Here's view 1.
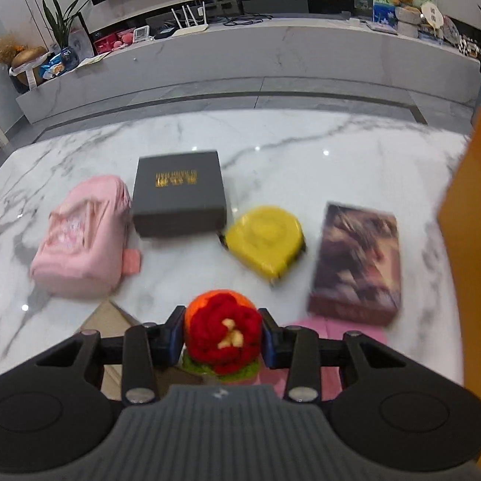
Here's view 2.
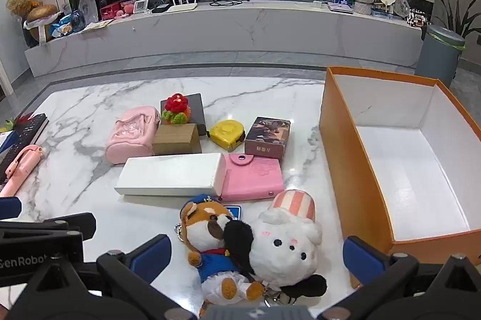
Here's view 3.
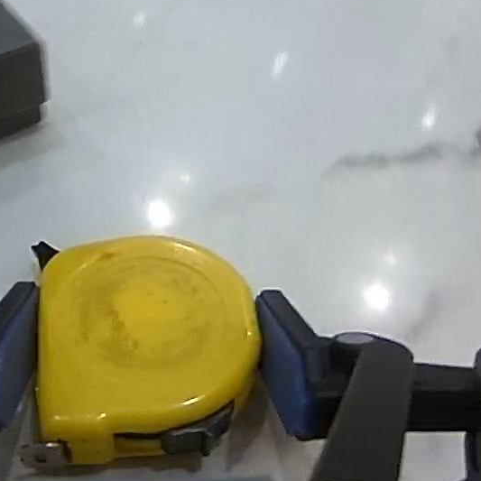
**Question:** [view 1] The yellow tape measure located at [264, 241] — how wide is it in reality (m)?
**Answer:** roughly 0.054m

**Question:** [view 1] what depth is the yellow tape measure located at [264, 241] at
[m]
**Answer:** 0.195m, roughly.

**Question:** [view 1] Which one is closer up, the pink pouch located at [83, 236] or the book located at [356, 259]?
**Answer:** The book is in front.

